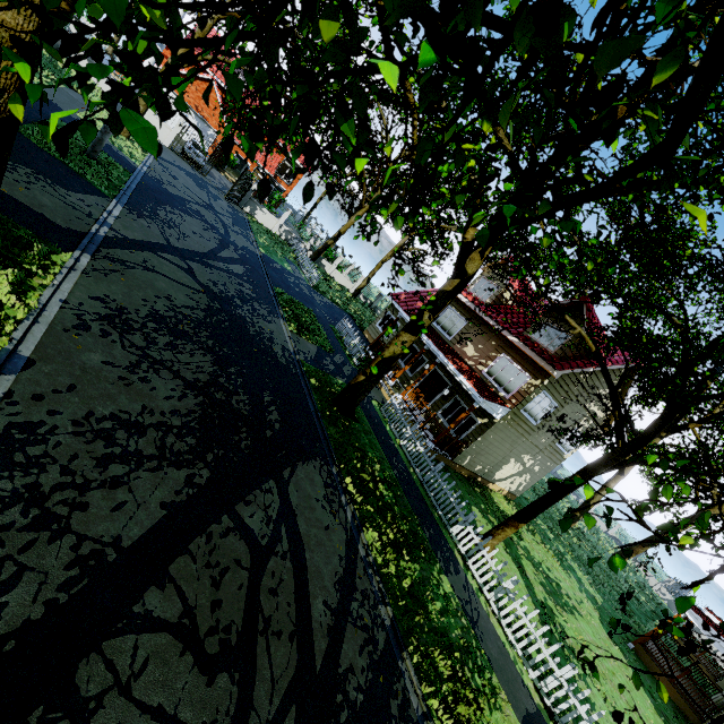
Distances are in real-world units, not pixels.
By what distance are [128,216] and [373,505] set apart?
12.1 meters

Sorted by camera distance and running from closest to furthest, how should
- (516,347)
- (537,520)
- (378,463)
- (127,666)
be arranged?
(127,666), (378,463), (516,347), (537,520)

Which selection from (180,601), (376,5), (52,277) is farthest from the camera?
(52,277)

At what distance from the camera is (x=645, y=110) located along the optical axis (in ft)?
7.26

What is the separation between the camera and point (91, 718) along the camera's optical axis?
10.7ft

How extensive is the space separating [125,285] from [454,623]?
11.1 m

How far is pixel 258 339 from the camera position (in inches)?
485

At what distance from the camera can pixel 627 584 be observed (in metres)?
28.6

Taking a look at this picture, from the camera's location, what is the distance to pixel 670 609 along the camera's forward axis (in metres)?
39.0

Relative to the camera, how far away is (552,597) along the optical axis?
550 inches

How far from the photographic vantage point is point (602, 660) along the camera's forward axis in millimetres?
12883

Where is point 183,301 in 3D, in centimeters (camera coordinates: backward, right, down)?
(-1044, -514, -175)

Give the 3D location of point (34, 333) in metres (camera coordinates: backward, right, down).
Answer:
(-5.92, -5.36, -0.47)

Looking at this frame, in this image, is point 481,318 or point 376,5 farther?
point 481,318

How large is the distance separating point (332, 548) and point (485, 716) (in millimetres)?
4110

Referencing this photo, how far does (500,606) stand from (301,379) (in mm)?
9071

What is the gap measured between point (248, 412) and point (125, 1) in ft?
26.4

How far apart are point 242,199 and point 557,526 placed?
112 ft

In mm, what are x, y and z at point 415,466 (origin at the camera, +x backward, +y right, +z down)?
(-13492, 2003, 3900)

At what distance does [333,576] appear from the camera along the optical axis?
22.0ft

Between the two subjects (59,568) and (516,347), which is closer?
(59,568)

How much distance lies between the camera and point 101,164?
13.4 m

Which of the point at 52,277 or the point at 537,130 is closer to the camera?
the point at 537,130
